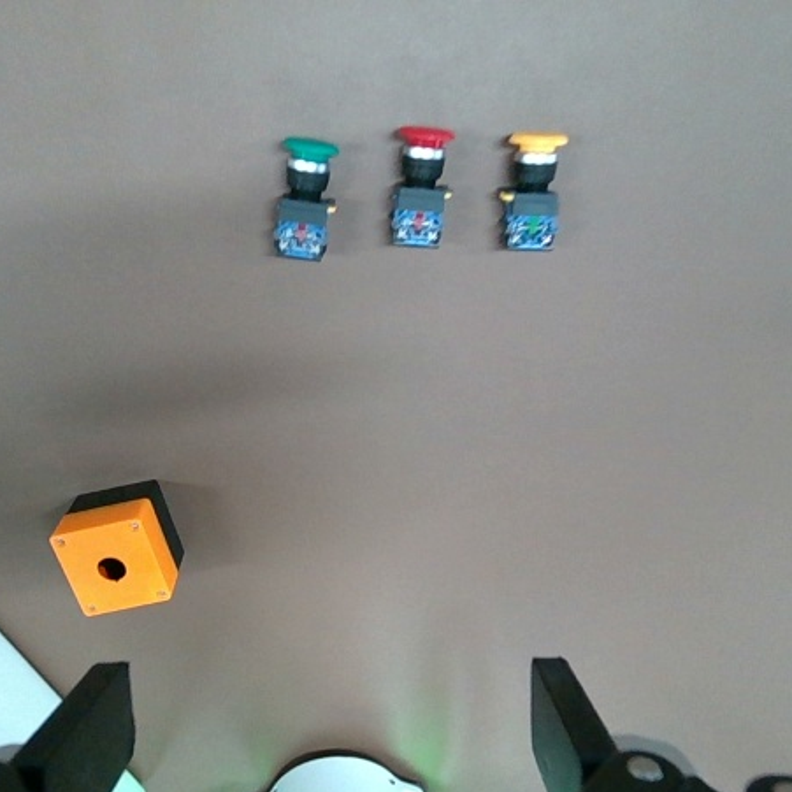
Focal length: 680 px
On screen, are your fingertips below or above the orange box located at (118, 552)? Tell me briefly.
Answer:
In the photo, the fingertips are below the orange box located at (118, 552).
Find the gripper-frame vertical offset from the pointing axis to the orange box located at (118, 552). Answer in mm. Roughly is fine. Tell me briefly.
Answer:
It's 78 millimetres down.
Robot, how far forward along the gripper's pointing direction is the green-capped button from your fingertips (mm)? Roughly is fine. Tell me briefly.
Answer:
About 322 millimetres.
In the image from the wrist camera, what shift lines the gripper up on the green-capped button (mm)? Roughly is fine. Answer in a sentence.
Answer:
Move the gripper 31 millimetres to the left and 180 millimetres up.
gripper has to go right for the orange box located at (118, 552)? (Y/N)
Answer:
N
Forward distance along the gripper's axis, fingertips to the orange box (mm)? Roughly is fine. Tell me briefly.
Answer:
The orange box is 347 millimetres ahead.
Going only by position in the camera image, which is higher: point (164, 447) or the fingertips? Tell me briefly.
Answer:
Point (164, 447) is higher in the camera image.
